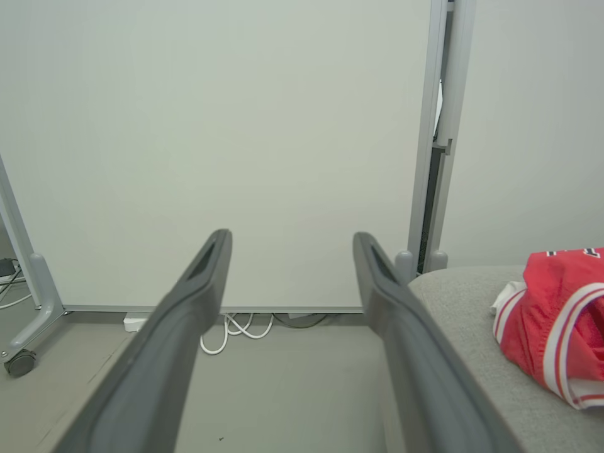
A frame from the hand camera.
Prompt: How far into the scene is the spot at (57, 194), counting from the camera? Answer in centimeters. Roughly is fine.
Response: ~72 centimeters

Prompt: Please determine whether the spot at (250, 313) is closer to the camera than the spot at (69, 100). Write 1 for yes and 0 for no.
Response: 0

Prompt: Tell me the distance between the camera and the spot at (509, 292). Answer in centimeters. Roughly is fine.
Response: ~34 centimeters

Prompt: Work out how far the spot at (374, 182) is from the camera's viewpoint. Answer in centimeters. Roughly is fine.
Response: ~68 centimeters

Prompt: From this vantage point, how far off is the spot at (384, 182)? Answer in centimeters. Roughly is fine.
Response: ~68 centimeters

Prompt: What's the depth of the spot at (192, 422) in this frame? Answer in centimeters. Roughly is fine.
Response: ~60 centimeters

